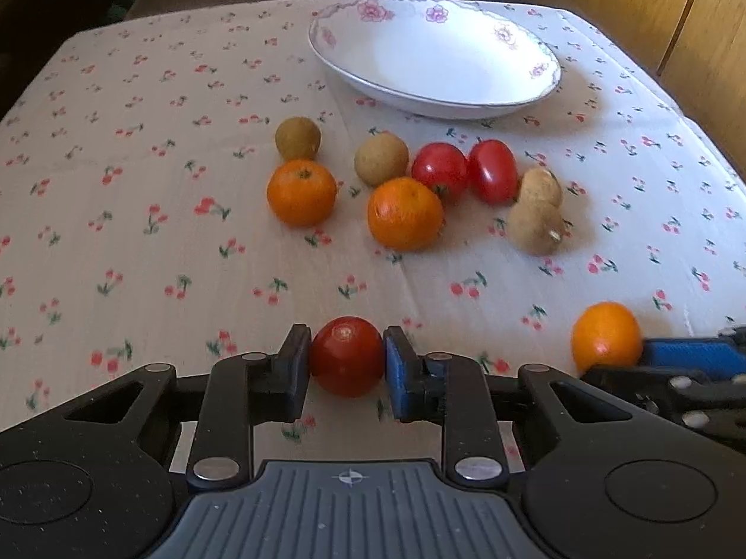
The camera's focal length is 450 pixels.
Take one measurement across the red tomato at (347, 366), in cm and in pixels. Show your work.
Real size: about 2.7 cm
Opposite edges: (347, 316), (347, 397)
Apparent size = 397 - 316 = 81 px
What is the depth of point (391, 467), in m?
0.06
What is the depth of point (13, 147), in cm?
23.5
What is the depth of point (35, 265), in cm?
18.0
